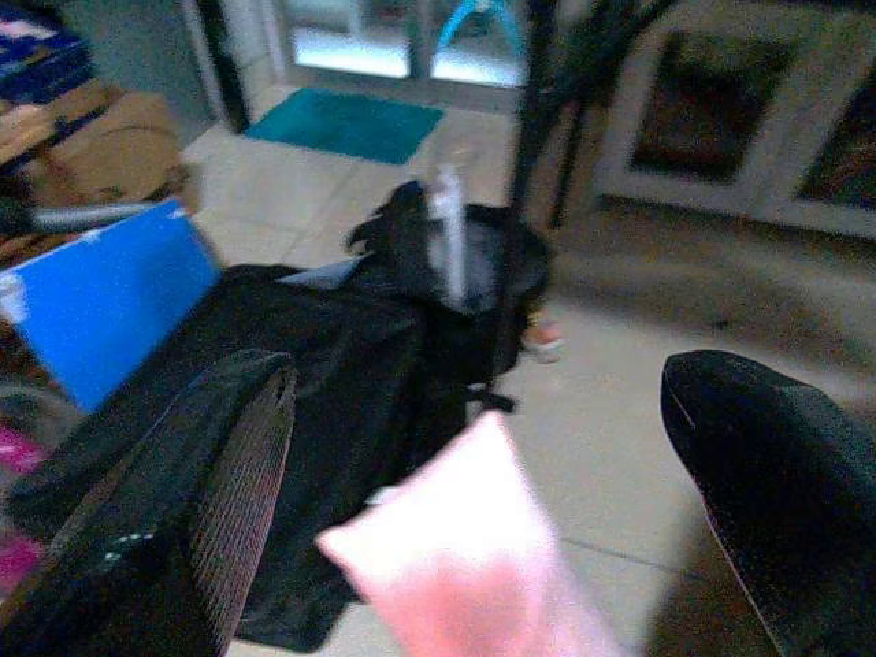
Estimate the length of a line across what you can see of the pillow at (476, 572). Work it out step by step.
Physical size ~ 22.3 cm
Opposite edges: (384, 620), (554, 532)
Size in the image = sqrt((554 - 384)**2 + (620 - 532)**2) = 191 px
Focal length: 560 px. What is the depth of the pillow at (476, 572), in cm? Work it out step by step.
Depth = focal length * physical size / size in the image = 560 * 22.3 / 191 = 65.4 cm
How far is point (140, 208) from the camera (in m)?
0.942
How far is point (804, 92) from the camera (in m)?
1.072
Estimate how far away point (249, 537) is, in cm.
7.8
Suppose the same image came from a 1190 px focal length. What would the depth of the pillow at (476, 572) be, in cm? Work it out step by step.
Depth = focal length * physical size / size in the image = 1190 * 22.3 / 191 = 138.9 cm
